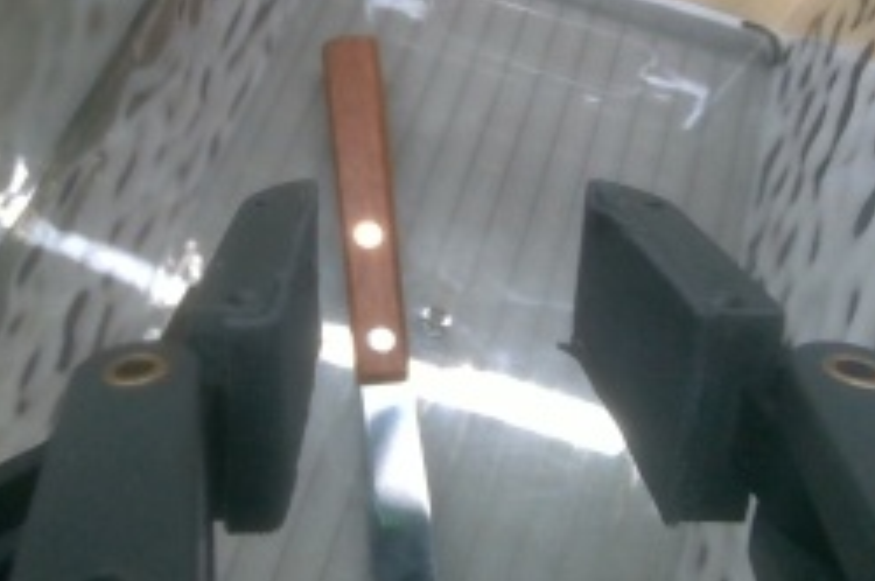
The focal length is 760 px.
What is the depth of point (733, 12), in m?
0.241
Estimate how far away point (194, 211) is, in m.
0.212
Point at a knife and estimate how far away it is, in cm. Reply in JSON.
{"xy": [393, 512], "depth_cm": 18.0}
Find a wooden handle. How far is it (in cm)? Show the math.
Pixel: (351, 57)
Edge pixels: (350, 36), (382, 378)
Size in the image = sqrt((382 - 350)^2 + (378 - 36)^2) = 343 px
True size ≈ 9.6 cm
Depth = focal length * true size / size in the image = 760 * 9.6 / 343 = 21.3 cm
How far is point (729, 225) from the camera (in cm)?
21.9
